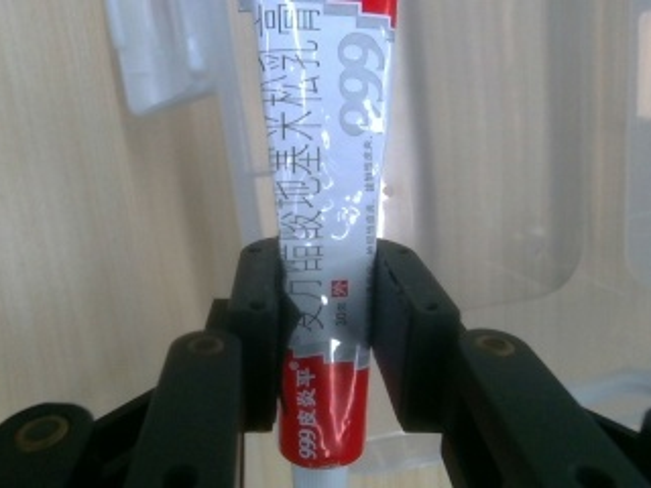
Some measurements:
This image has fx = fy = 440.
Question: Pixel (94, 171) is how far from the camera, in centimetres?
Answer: 20.5

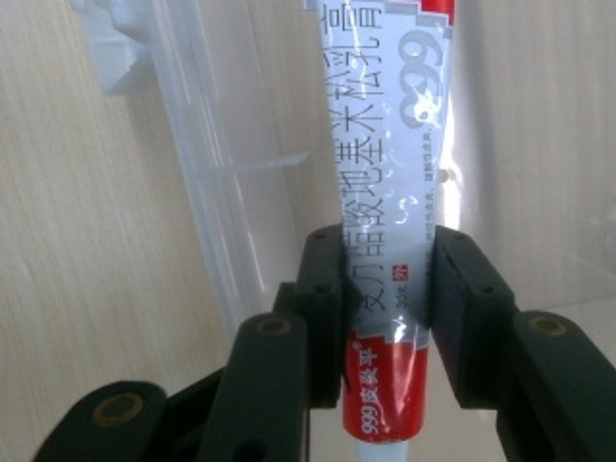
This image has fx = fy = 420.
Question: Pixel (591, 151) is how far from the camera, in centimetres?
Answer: 17.6

